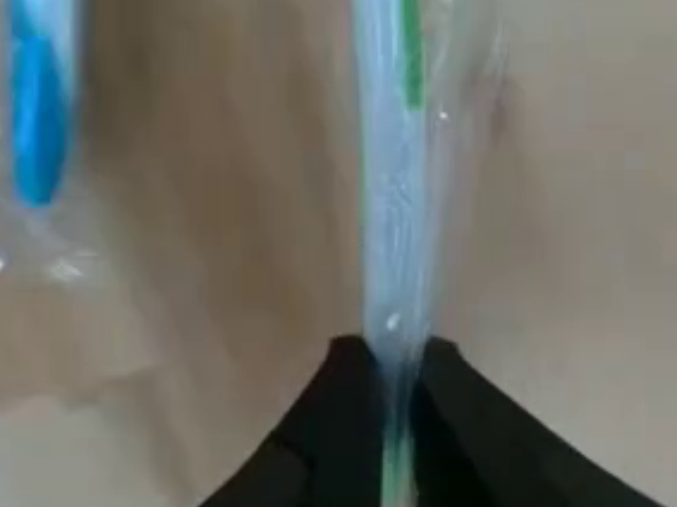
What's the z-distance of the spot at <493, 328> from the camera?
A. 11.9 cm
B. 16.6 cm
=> A
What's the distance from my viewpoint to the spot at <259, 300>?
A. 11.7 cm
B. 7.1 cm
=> A
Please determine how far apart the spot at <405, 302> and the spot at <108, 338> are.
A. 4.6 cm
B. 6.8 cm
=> A
